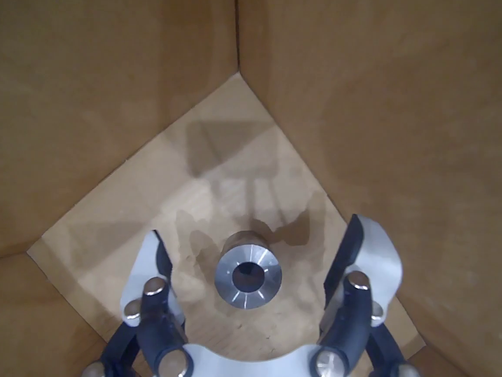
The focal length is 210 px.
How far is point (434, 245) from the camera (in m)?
0.090
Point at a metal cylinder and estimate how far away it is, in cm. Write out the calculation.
Location: (247, 271)
Edge pixels: (217, 289), (273, 254)
Apparent size = sqrt((273 - 217)**2 + (289 - 254)**2) = 66 px
True size ~ 3.7 cm
Depth = focal length * true size / apparent size = 210 * 3.7 / 66 = 11.8 cm
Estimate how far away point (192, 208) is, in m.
0.162
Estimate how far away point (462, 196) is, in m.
0.061
